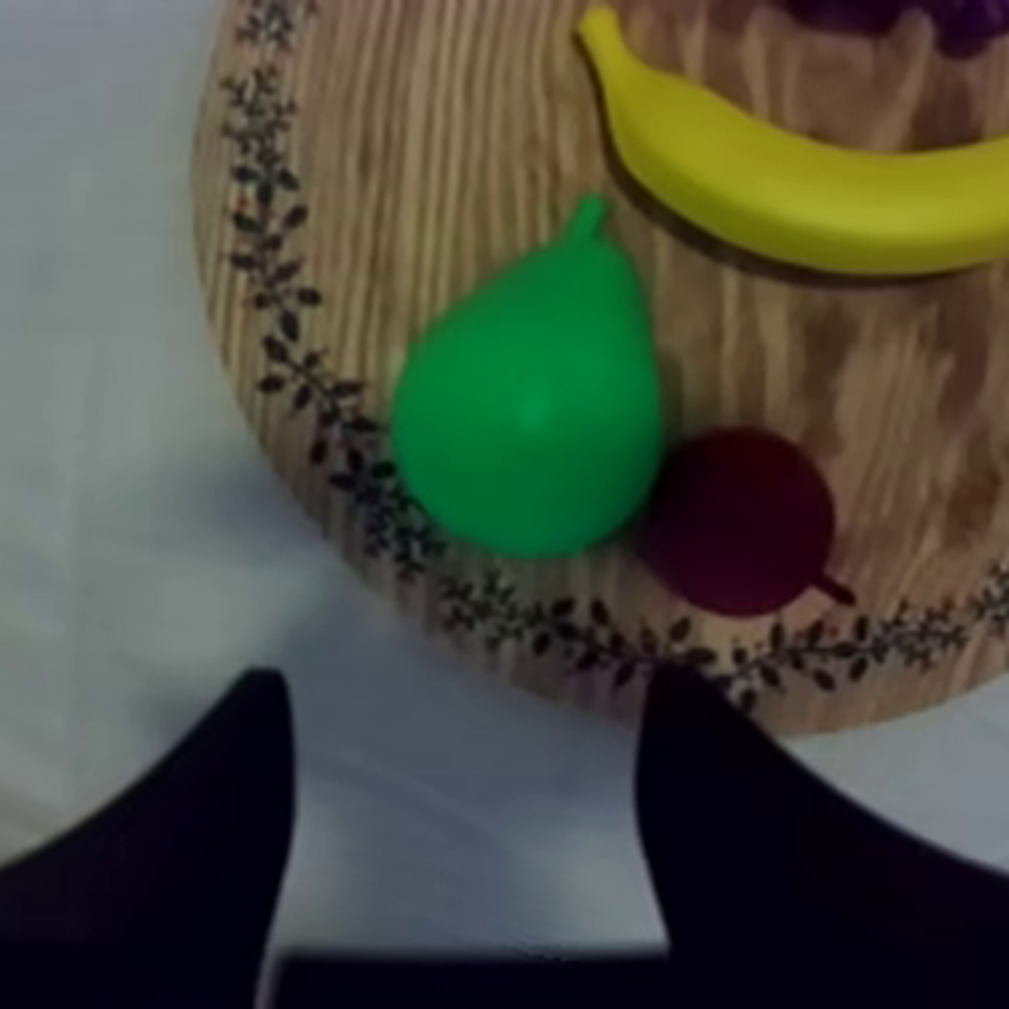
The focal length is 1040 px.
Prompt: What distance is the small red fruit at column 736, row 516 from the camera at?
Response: 26.0 centimetres

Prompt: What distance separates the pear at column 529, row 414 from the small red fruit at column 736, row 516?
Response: 6.1 centimetres

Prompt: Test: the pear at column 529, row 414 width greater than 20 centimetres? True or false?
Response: false

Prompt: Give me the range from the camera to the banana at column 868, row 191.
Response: 24.1 centimetres

